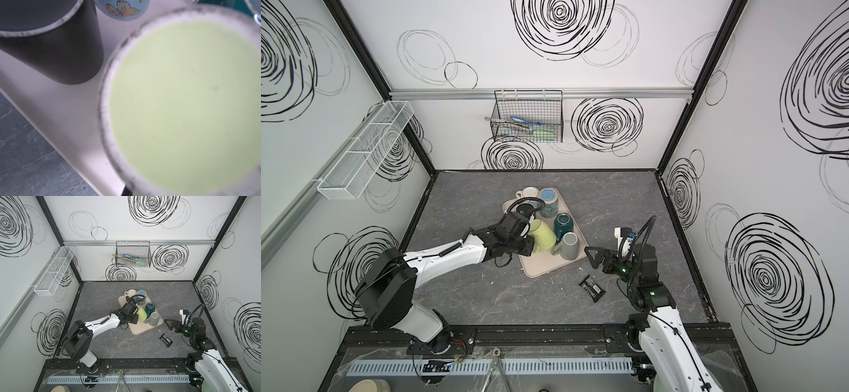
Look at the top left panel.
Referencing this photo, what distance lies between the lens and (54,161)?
0.524ft

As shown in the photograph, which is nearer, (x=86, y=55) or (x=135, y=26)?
(x=86, y=55)

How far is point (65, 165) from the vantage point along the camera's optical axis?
16.0 cm

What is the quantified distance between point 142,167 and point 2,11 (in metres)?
0.10

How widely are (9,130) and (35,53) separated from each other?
0.382 feet

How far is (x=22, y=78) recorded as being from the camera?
0.17 meters

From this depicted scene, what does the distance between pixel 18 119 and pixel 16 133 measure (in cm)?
1.4

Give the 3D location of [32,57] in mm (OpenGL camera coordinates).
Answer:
(-67, 26, -99)

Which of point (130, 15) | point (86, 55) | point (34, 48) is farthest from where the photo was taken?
point (130, 15)

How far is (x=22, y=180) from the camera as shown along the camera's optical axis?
155 millimetres

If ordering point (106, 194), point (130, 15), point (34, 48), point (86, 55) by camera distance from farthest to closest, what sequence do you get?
point (130, 15) > point (106, 194) > point (86, 55) > point (34, 48)

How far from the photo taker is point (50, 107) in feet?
0.54

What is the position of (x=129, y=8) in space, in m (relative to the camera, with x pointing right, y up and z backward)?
(0.000, 0.107, -0.166)

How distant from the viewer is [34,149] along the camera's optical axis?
0.524ft

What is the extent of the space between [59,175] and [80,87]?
0.10m

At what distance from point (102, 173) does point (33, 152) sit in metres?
0.08

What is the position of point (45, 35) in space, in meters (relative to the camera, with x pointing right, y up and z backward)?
(-0.048, 0.033, -0.081)

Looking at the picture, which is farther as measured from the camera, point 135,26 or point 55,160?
point 135,26

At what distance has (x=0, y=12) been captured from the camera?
3.05 inches

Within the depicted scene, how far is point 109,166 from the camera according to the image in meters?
0.16

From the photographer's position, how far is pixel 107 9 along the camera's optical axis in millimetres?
175

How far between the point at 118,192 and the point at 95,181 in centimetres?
3.1

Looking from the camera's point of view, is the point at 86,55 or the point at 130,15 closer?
the point at 86,55
